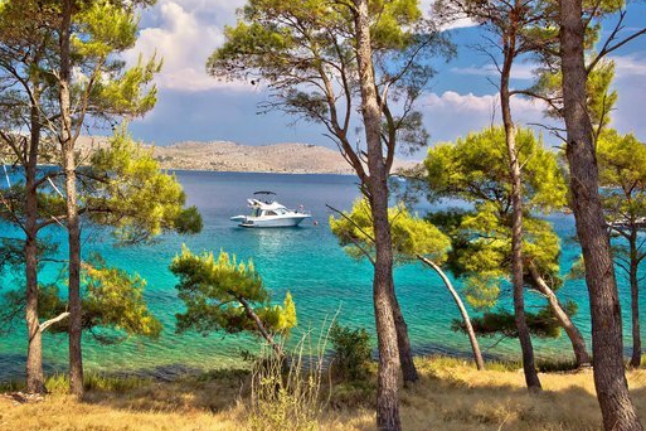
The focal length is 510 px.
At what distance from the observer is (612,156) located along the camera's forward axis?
606 inches

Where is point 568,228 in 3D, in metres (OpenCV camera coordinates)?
(35.65, 1.89, 75.38)

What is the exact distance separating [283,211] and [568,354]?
48.1m

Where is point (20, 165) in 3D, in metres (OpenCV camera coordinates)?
(-7.61, -1.25, 12.47)

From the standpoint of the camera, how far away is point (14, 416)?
907 centimetres

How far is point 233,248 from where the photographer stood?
47162 mm

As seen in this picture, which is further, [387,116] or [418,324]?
[418,324]

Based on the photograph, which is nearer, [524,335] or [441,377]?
[524,335]

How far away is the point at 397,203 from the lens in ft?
44.7

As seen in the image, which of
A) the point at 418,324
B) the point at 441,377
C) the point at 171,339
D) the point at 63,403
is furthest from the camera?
the point at 418,324

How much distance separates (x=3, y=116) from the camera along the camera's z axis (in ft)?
37.2

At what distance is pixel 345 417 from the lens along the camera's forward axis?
29.7 ft

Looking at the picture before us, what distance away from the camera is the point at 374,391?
1185 cm

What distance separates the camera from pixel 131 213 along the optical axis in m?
12.0

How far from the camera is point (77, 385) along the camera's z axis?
444 inches

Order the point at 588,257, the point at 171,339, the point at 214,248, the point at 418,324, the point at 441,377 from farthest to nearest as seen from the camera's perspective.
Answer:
the point at 214,248 → the point at 418,324 → the point at 171,339 → the point at 441,377 → the point at 588,257

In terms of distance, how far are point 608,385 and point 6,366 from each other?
18999 millimetres

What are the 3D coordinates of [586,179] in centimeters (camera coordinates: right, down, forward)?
(307, -42, 605)

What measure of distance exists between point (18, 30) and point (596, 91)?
13620mm

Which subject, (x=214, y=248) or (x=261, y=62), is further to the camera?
(x=214, y=248)

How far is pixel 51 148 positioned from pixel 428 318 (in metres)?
20.4

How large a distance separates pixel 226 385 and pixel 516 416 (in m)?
7.91

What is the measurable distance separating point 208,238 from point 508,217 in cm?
4205
